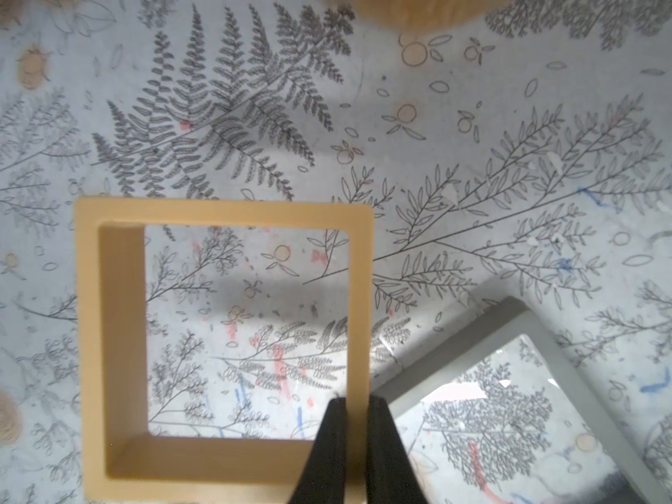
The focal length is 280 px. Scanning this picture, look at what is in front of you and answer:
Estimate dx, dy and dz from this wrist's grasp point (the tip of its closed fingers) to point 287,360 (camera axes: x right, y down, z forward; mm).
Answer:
(-34, 4, 61)

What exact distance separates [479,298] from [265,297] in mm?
109

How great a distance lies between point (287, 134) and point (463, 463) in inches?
7.09

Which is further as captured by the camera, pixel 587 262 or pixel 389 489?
pixel 587 262

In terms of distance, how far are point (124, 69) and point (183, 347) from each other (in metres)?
0.14

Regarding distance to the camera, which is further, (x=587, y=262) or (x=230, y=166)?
(x=230, y=166)

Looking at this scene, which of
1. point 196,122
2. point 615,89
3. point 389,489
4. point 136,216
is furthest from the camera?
point 196,122

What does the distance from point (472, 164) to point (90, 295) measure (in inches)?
5.84

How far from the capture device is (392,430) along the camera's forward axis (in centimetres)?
7.6

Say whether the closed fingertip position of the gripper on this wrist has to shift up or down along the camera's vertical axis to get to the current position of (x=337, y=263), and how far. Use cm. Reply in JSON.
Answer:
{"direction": "up", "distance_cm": 4.5}

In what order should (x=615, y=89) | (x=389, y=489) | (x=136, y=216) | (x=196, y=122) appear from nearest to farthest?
(x=389, y=489), (x=136, y=216), (x=615, y=89), (x=196, y=122)

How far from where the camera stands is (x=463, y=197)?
0.418ft

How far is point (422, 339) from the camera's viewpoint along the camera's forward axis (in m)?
0.14

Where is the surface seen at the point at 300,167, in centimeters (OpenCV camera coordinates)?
(-1.7, -3.9, 14.3)

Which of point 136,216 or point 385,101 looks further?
point 385,101

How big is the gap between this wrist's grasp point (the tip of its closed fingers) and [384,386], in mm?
53

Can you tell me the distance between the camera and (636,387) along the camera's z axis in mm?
119

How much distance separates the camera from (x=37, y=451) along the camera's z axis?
0.20m

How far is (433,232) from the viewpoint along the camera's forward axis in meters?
0.13

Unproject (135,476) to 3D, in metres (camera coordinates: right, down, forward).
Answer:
(-0.060, 0.063, 0.089)

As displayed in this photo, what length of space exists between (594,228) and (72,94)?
27.5cm

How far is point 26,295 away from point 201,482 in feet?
0.62

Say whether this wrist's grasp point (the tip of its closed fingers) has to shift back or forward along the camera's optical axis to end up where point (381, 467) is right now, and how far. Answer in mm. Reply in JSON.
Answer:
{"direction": "back", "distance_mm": 31}

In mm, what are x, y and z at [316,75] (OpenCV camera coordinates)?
(-9, -79, 137)

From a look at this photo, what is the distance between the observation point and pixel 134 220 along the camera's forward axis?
8.5cm

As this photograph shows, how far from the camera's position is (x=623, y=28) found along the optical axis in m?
0.11

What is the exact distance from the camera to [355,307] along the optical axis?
81 mm
